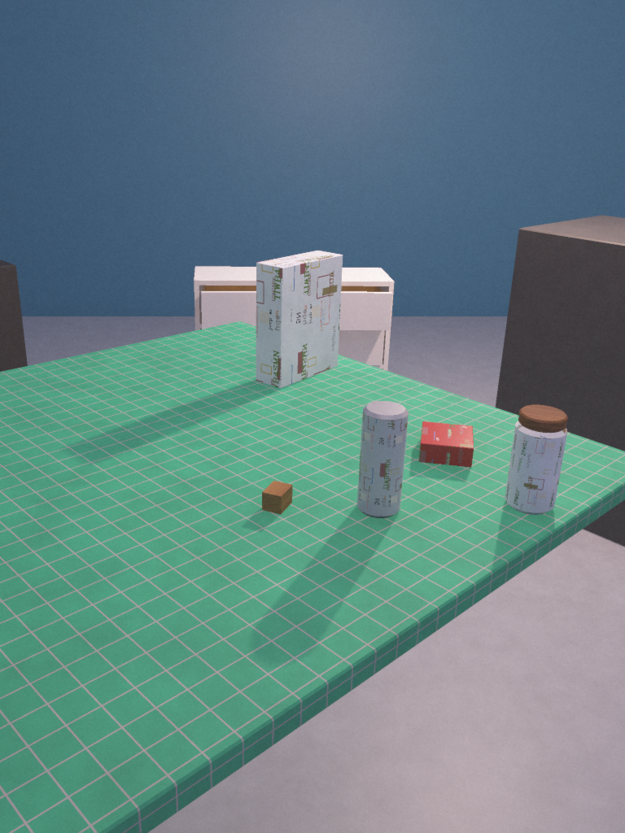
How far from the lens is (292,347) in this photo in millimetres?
1319

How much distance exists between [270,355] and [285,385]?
59 mm

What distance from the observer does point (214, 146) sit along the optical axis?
13.636ft

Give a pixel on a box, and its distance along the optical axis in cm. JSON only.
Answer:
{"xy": [447, 444], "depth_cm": 105.8}

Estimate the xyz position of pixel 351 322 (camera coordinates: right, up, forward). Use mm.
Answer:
(117, 285, 2328)

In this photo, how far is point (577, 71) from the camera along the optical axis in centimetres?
423.3

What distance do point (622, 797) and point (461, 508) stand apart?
886 mm

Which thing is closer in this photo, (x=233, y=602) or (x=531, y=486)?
(x=233, y=602)

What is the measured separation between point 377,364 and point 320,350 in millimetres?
1094

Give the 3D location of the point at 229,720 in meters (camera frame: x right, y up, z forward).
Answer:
(-0.067, -0.244, 0.617)

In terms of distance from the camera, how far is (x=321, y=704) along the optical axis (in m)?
0.665

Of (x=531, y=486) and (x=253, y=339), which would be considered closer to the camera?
(x=531, y=486)

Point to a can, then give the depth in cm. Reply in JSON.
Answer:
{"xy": [382, 459], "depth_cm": 88.9}

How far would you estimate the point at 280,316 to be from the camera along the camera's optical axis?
4.182 ft

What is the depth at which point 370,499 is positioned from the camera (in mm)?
913

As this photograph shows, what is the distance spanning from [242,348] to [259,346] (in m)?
0.206

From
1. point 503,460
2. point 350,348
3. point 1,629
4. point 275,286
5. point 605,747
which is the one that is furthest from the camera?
point 350,348

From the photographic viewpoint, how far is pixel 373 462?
894 mm

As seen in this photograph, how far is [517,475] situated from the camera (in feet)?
3.058
